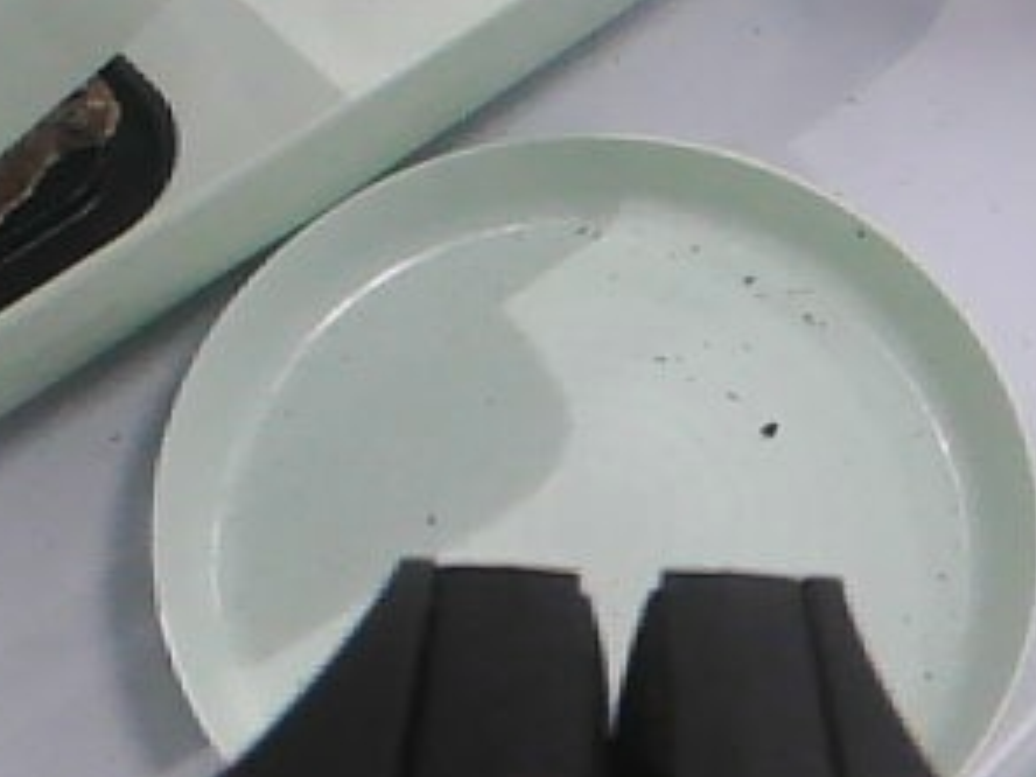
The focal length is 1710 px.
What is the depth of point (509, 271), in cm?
40.4
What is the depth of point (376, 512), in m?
0.369
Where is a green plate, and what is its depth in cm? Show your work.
Location: (624, 362)
Opposite edges: (164, 437), (1032, 467)
Size in pixels = √((1032 - 164)² + (467 - 437)²) = 869 px
Real size ≈ 18.3 cm
Distance from the camera = focal length × real size / size in pixels = 1710 × 18.3 / 869 = 36.0 cm
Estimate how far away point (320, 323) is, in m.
0.390
